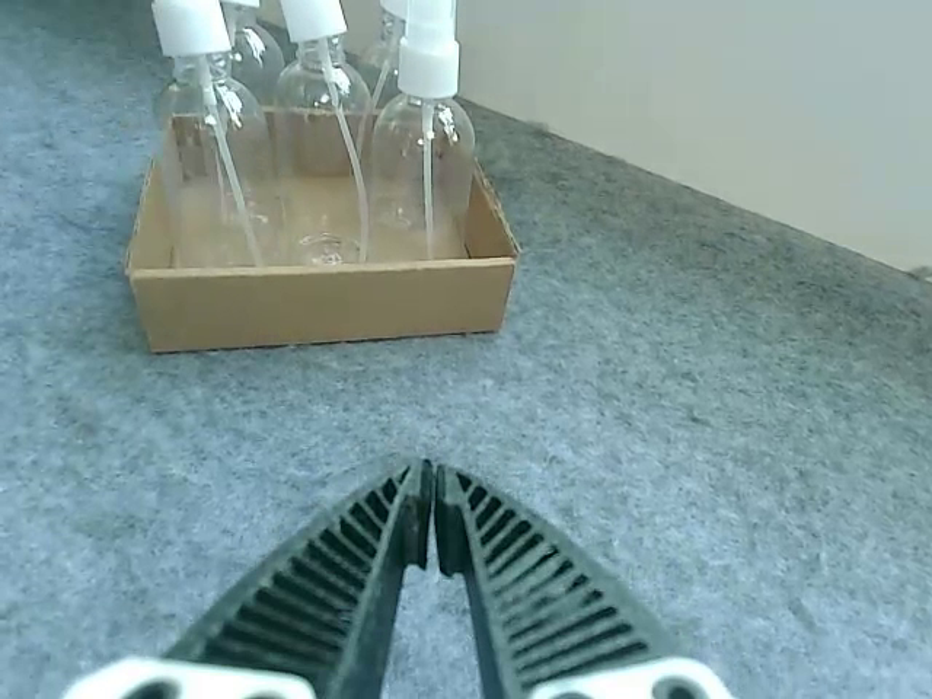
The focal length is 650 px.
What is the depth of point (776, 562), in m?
0.24
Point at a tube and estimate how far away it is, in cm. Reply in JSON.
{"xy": [322, 42], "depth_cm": 25.7}
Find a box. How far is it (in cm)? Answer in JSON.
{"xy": [238, 306], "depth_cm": 26.4}
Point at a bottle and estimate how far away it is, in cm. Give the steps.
Location: (214, 159)
Opposite edges: (163, 139), (265, 124)
Size in pixels = √((265 − 163)² + (139 − 124)²) = 103 px
Actual size ≈ 3.9 cm
Depth = focal length × actual size / size in pixels = 650 × 3.9 / 103 = 24.6 cm
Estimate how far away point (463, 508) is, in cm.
11.0
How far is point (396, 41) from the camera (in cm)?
30.1
